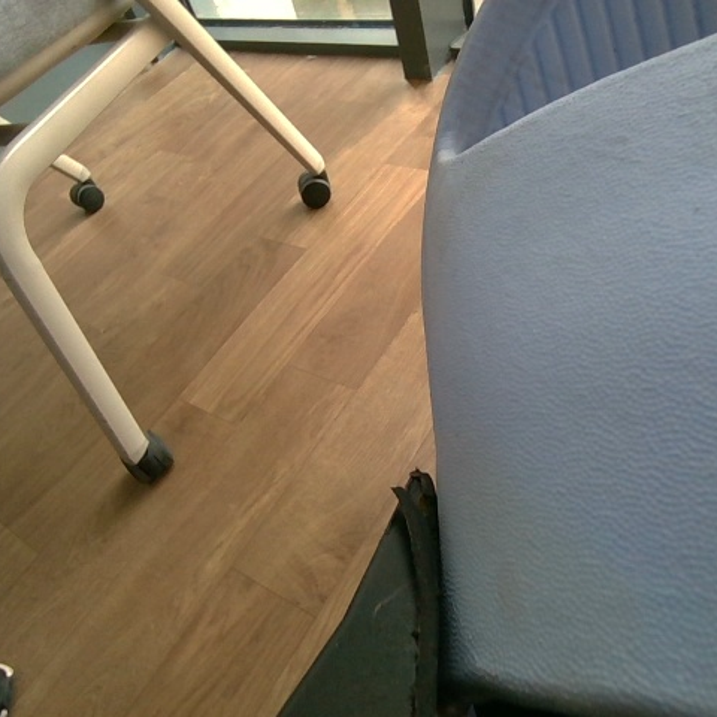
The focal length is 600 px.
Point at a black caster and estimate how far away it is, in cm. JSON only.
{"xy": [156, 463], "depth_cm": 68.8}
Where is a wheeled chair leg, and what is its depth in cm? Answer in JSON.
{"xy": [39, 145], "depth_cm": 52.1}
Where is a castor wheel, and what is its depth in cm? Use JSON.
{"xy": [315, 185], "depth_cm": 96.4}
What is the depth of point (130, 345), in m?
0.859
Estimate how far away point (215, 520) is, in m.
0.646
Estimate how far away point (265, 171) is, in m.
1.111
